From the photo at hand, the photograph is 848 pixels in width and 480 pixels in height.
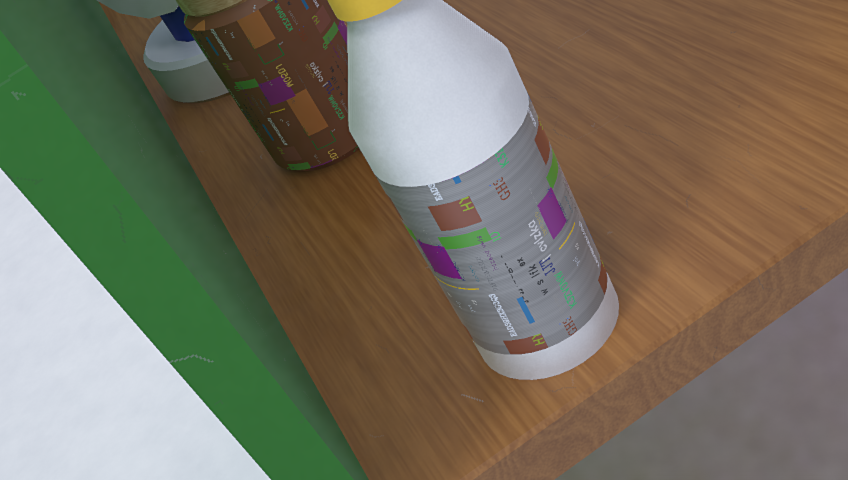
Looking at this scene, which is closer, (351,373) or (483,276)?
(483,276)

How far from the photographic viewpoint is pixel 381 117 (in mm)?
322

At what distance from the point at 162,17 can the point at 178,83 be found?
0.05m

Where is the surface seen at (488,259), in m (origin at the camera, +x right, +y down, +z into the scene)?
(0.022, 0.007, 0.350)

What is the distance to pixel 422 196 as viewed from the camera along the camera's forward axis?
336 millimetres

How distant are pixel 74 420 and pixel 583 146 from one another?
4.199 feet

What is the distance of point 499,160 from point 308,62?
226 millimetres

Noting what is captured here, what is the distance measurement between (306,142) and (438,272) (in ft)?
0.68

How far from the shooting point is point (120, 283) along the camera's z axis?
0.882ft

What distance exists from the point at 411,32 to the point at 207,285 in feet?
0.32

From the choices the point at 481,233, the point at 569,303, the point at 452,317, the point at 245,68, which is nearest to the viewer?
the point at 481,233

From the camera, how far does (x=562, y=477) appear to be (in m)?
1.10

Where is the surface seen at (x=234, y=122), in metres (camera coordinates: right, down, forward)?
(-0.122, -0.076, 0.663)

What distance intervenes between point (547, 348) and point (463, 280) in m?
0.04

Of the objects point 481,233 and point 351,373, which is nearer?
point 481,233

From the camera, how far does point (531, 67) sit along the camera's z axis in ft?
1.83

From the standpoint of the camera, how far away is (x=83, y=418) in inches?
61.32

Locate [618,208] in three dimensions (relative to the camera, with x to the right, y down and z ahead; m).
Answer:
(0.084, -0.014, 0.441)

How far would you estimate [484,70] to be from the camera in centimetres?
32.1

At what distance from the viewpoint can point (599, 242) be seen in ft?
1.41

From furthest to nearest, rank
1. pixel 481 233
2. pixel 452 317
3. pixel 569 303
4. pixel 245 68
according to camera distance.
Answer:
pixel 245 68, pixel 452 317, pixel 569 303, pixel 481 233

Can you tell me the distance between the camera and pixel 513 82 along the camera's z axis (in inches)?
12.99
